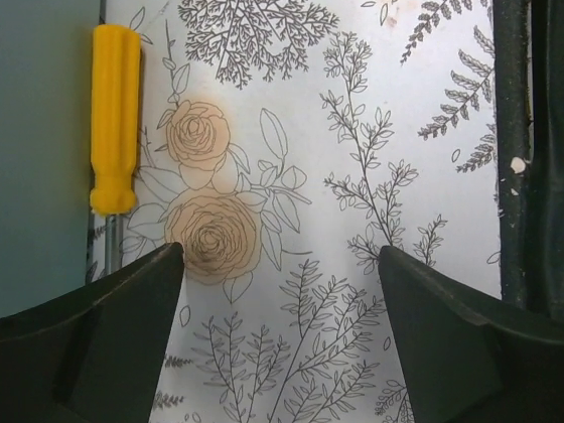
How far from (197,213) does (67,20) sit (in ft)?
0.262

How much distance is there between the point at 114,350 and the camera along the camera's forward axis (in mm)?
94

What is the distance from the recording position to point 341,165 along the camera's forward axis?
0.502ft

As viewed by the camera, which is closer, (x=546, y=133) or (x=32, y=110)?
(x=32, y=110)

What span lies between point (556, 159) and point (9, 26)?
0.619ft

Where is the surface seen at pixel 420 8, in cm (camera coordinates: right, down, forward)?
(5.1, -7.5, 14.3)

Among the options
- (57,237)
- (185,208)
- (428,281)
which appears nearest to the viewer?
(428,281)

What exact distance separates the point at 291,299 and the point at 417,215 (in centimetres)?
6.0

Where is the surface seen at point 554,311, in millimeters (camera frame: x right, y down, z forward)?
(110, 41, 158)

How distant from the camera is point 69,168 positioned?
0.141 meters

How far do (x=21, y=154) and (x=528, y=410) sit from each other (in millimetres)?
137

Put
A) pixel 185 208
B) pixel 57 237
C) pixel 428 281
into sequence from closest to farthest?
pixel 428 281 → pixel 57 237 → pixel 185 208

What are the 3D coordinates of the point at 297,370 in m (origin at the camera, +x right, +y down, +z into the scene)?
(0.007, 0.066, 0.165)

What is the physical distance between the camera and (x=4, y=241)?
11.4 cm

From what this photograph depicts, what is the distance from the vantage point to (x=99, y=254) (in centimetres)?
16.5

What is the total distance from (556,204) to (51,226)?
0.188 meters

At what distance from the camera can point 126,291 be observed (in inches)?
3.95

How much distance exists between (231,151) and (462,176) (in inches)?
3.54

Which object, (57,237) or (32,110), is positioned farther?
(57,237)

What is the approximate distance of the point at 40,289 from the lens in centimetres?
13.4

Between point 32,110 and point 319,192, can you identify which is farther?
point 319,192

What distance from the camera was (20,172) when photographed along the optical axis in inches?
4.59

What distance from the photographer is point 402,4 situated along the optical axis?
0.144m
